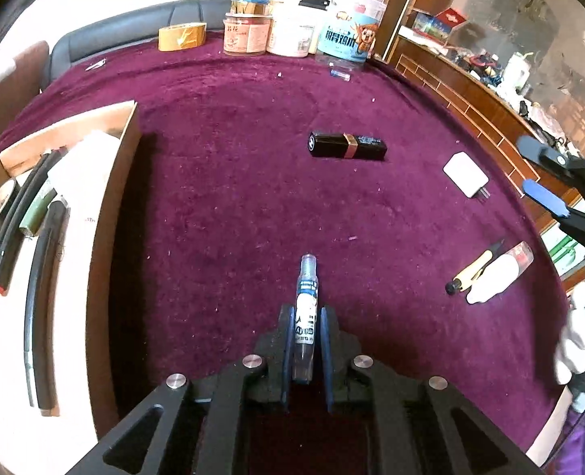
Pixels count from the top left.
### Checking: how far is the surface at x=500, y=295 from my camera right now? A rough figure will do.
About 16 cm.

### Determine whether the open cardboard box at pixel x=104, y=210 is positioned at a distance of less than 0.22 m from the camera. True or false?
True.

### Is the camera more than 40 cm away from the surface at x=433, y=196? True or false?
False.

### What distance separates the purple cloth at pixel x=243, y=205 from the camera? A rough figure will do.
About 16 cm.

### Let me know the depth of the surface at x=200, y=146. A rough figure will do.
About 19 cm.

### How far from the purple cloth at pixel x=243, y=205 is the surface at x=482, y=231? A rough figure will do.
About 24 cm.

